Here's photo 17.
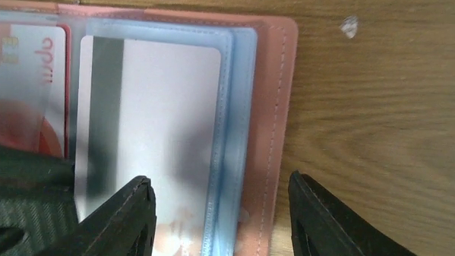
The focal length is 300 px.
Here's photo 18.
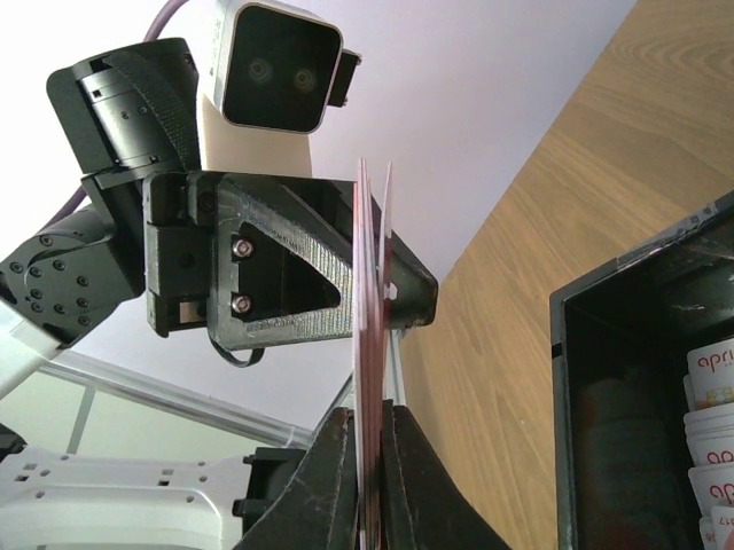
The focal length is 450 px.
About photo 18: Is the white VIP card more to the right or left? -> right
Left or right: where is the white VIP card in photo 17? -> left
